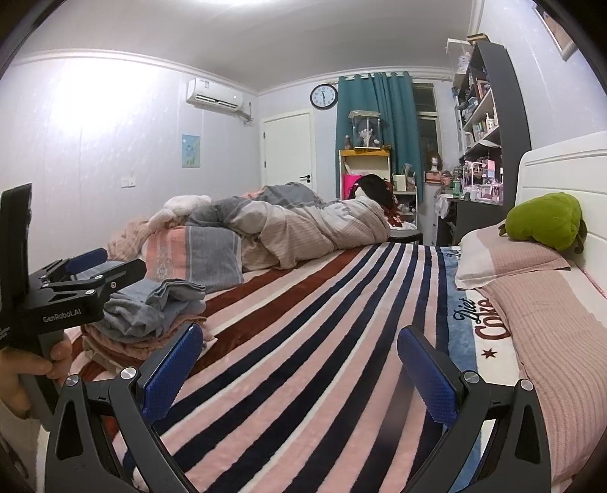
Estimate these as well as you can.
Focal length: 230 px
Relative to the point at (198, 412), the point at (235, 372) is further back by 0.098m.
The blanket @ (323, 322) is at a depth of 0.547m.
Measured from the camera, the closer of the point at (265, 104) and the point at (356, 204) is the point at (356, 204).
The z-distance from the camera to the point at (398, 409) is 0.271m.
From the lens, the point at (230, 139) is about 2.961m away.
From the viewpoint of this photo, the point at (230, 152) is 3.002m away.
